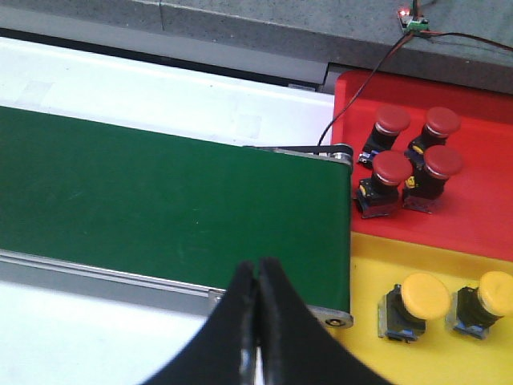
[request] Gust hitting the yellow tray at pixel (444, 356) on its outward-facing side: would it move left or right in the photo?
[reply] left
[request] Counting pixel columns from the left edge, does the yellow tray at pixel (444, 356) come before the middle column?
[reply] no
